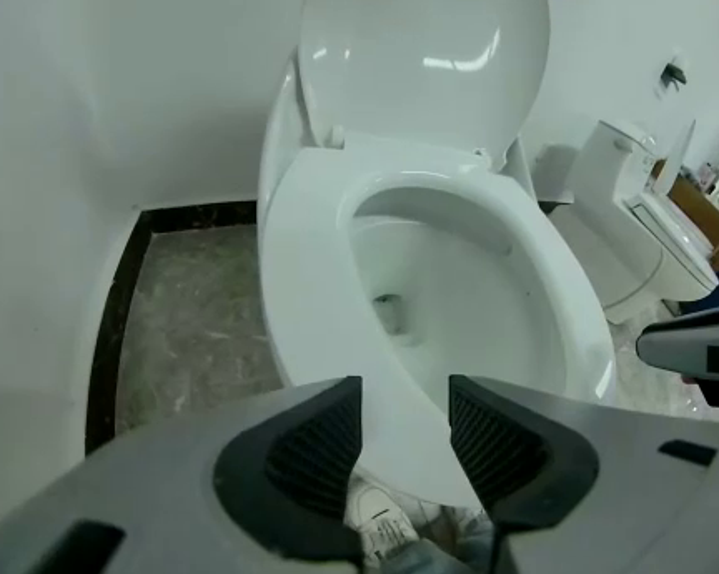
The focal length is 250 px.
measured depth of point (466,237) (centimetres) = 38.3
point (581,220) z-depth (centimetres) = 76.2
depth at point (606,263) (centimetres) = 69.2
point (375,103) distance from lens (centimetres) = 29.1
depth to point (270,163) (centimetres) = 25.8
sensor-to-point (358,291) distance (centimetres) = 20.0
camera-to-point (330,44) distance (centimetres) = 22.9
